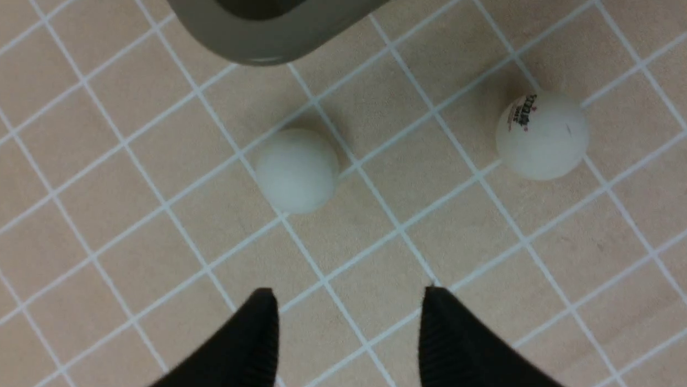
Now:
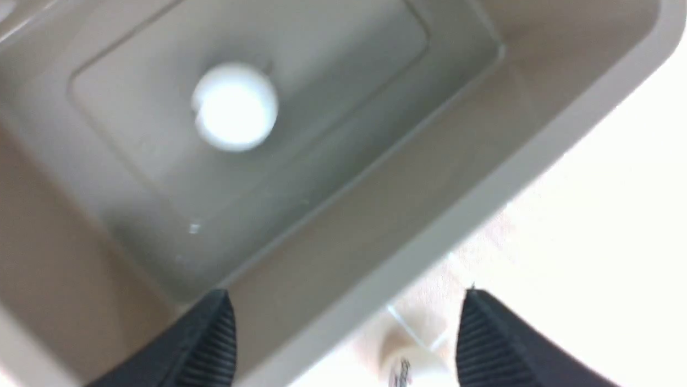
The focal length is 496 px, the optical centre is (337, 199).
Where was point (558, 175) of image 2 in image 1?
out of view
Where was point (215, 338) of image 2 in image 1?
on the gripper
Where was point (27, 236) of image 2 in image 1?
out of view
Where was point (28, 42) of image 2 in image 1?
out of view
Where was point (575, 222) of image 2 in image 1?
out of view
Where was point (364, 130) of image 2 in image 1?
out of view
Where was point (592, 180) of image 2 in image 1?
out of view
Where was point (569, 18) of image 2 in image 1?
out of view
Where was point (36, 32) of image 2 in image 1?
out of view
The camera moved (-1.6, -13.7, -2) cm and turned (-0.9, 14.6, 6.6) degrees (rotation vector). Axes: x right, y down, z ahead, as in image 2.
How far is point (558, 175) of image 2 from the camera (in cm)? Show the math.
Same point in image 1: out of view, so can't triangulate
Depth ≈ 29.7 cm
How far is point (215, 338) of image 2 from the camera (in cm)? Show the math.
Same point in image 1: it moves with the camera, so can't triangulate
Depth ≈ 10.0 cm
